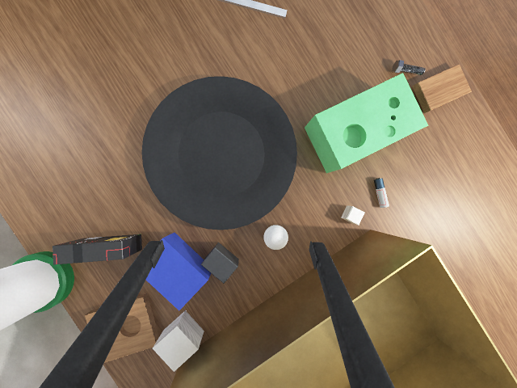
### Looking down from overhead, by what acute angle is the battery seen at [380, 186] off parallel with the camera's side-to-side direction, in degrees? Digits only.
77

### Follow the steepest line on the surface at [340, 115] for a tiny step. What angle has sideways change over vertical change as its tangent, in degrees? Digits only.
90

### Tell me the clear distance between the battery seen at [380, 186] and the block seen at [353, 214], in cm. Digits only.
4

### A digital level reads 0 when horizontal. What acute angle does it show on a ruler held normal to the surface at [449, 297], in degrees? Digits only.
0

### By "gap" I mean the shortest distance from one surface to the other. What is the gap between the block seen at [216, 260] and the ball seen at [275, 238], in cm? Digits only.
5

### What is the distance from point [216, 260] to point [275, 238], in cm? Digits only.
9

